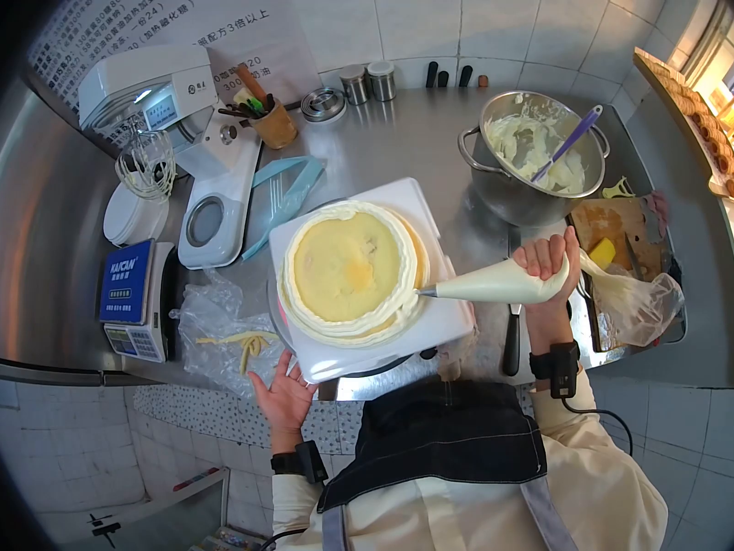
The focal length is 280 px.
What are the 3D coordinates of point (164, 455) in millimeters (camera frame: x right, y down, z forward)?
(-1508, 1268, 1319)

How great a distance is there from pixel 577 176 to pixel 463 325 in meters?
0.379

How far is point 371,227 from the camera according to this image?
0.376m

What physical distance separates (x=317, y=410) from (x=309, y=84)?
1341 millimetres

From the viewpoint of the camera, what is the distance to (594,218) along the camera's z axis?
489mm

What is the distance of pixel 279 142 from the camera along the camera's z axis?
66.7cm

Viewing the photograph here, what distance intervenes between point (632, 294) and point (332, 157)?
962 mm

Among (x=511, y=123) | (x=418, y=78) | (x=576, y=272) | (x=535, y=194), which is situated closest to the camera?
(x=576, y=272)

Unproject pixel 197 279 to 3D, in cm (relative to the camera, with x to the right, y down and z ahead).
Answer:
(-52.2, 1.2, 75.6)

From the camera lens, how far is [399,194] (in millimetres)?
445

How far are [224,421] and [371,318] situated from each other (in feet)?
4.956

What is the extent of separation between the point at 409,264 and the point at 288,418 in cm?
31.4

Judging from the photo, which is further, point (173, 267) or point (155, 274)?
point (173, 267)

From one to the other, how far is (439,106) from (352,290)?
0.695m

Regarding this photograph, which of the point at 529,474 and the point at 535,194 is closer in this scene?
the point at 529,474

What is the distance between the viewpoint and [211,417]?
132.9 cm

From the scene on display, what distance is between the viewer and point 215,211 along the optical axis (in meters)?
0.638

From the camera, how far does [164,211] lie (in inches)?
27.69

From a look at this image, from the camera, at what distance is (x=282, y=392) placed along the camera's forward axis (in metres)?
0.424

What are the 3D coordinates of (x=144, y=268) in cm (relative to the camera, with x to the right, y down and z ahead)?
(-57.9, -1.9, 55.9)

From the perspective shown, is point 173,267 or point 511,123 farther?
point 173,267

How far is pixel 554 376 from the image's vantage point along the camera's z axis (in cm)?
25.9

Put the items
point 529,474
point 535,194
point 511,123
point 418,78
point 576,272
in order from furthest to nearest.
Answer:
point 418,78, point 511,123, point 535,194, point 576,272, point 529,474
